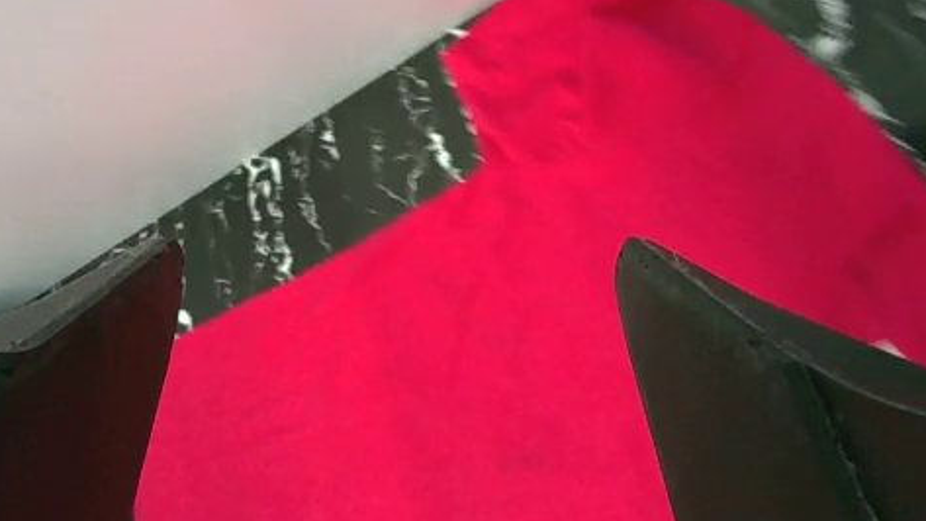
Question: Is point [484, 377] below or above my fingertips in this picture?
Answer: below

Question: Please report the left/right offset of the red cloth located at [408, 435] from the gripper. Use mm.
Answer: right by 4 millimeters

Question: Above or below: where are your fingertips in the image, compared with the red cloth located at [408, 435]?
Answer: above

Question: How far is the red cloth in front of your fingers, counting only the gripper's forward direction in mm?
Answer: roughly 114 millimeters

